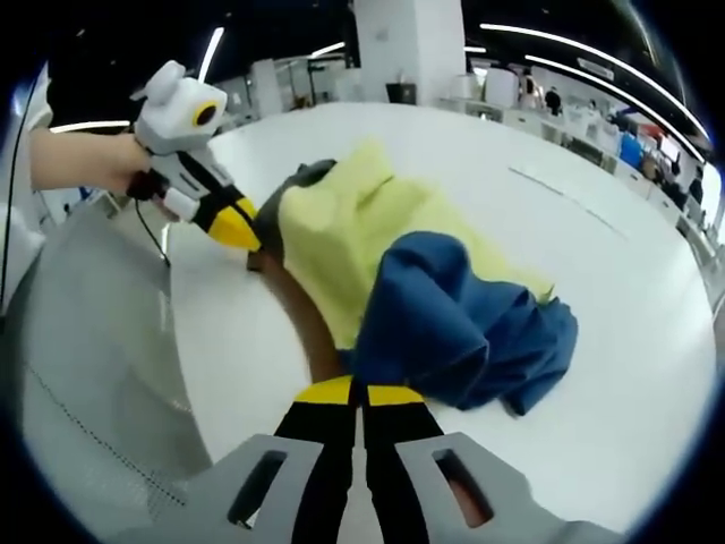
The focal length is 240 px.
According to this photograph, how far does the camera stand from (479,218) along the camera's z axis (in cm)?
25.4

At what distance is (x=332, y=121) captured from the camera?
81.3cm

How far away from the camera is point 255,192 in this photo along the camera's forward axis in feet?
1.202

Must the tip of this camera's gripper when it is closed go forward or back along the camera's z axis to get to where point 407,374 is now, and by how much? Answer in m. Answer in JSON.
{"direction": "back", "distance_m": 0.026}

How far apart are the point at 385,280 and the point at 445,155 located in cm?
43.2

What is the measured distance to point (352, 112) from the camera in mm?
961

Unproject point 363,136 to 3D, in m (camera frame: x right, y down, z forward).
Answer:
(0.012, -0.359, 0.563)

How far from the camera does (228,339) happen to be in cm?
16.8

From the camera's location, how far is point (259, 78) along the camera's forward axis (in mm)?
4468

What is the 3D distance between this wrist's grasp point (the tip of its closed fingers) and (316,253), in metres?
0.085

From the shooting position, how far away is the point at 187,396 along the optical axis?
13.1cm

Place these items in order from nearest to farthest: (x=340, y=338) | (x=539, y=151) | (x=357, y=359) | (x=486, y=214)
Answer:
(x=357, y=359) → (x=340, y=338) → (x=486, y=214) → (x=539, y=151)

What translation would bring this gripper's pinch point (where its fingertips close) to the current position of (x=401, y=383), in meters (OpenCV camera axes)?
(0.009, -0.004, -0.025)

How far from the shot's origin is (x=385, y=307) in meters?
0.099

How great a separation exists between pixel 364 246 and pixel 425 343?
78 mm

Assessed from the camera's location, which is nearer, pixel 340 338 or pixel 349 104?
pixel 340 338

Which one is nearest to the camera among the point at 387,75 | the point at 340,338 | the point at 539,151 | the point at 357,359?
the point at 357,359

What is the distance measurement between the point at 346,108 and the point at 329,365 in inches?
55.94

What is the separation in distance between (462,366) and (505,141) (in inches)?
29.25

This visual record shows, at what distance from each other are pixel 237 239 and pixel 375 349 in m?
0.151

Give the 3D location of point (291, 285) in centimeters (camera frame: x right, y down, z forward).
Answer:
(-5.7, 1.0, 19.8)

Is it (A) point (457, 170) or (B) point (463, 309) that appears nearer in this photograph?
(B) point (463, 309)

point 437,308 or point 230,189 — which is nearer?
point 437,308

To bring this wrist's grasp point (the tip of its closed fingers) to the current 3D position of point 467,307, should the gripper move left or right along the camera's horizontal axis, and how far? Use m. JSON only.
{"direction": "right", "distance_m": 0.039}

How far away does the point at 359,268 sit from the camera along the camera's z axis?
0.146 metres

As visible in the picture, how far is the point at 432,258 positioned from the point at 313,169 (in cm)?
18.1

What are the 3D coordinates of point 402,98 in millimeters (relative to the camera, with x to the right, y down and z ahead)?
(468, -1851, 2029)
